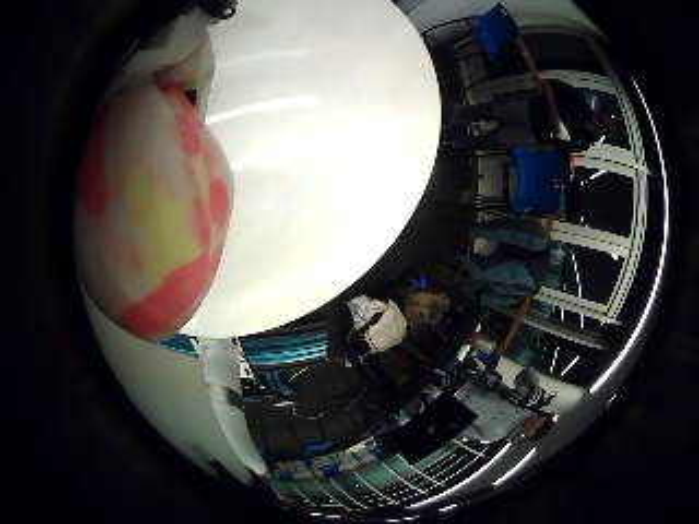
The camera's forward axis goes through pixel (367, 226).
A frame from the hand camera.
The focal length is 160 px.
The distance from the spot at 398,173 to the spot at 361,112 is 14.8 cm.
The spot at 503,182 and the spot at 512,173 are 139.1 cm apart.
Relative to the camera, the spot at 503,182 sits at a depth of 199.9 cm.
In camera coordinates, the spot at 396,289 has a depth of 123.6 cm.
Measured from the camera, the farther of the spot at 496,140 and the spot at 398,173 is the spot at 496,140.
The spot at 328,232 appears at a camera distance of 28.4 cm.
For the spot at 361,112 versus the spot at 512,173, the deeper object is the spot at 512,173.
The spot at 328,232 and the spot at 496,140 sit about 156.3 cm from each other.
